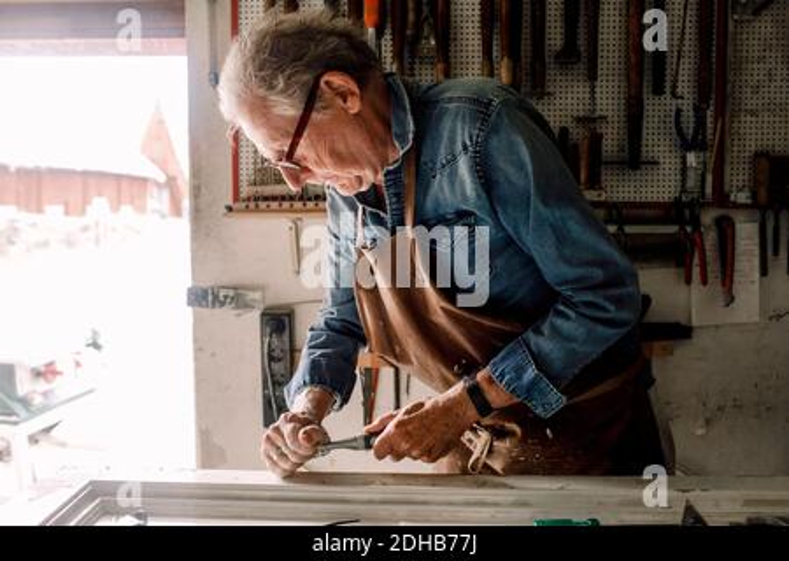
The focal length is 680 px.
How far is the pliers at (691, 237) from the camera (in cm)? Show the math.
Edge pixels: (693, 199), (703, 285)
Real span parallel to the image plane: about 24.9 cm
Apparent span = sqrt((703 - 693)^2 + (285 - 199)^2) = 87 px
Depth = focal length * real span / apparent span = 680 * 24.9 / 87 = 194.6 cm
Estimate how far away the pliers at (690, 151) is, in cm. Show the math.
Edge pixels: (694, 104), (700, 199)
Real span parallel to the image plane: about 27.2 cm
Apparent span = sqrt((700 - 694)^2 + (199 - 104)^2) = 95 px
Depth = focal length * real span / apparent span = 680 * 27.2 / 95 = 194.7 cm
